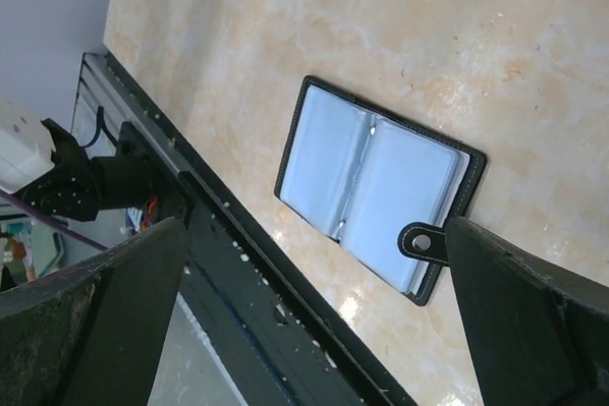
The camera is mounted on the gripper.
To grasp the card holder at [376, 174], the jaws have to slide right.
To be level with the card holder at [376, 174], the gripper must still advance 103mm.
